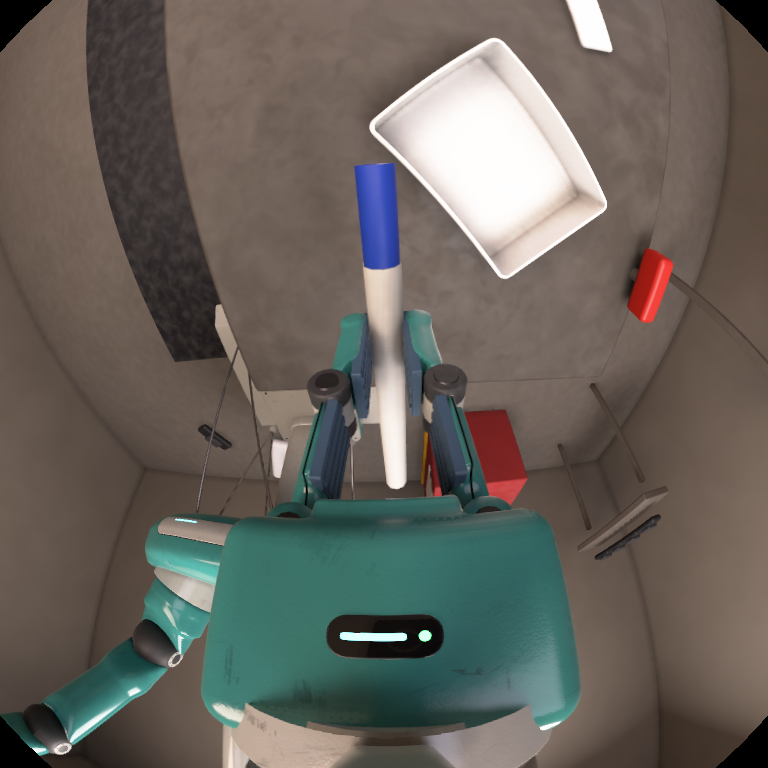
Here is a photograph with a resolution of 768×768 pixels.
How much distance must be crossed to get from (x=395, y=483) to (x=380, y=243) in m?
0.172

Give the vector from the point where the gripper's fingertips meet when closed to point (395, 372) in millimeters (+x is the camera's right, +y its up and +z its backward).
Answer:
(4, -9, -11)

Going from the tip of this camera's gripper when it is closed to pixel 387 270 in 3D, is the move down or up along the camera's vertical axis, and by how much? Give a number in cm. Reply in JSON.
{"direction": "up", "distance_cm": 2.9}

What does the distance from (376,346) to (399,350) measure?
11 mm

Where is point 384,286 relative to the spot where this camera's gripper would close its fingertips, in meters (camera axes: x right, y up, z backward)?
(-0.001, 0.023, 0.021)

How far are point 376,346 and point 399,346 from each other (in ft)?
0.034

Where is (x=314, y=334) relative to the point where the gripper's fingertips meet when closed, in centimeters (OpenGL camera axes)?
(-9.7, 5.3, -27.3)

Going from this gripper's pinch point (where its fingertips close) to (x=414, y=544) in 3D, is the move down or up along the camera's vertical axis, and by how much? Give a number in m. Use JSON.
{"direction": "down", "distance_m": 0.044}

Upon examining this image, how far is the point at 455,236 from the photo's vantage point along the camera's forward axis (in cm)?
31.5

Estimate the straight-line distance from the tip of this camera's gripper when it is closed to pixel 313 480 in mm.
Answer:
73

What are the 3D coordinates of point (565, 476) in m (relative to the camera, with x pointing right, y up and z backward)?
(1.120, -0.571, -1.599)

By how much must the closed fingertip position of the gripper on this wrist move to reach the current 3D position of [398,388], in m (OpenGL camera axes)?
(0.006, -0.017, -0.019)

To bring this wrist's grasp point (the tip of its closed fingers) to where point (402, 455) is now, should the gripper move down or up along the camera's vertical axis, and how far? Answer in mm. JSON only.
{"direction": "down", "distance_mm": 62}

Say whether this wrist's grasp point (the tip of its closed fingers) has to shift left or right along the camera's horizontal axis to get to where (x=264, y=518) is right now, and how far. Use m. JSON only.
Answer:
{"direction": "left", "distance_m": 0.027}

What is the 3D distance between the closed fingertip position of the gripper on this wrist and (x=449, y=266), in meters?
0.252

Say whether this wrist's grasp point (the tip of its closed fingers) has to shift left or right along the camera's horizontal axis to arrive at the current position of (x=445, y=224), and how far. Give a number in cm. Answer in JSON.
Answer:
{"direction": "right", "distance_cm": 6.7}

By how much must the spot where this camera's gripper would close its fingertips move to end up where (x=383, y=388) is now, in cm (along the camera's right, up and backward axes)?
(-0.2, -1.7, -1.8)

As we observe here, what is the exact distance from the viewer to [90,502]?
1185 millimetres

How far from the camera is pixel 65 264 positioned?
0.708 meters

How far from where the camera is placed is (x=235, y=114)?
8.10 inches
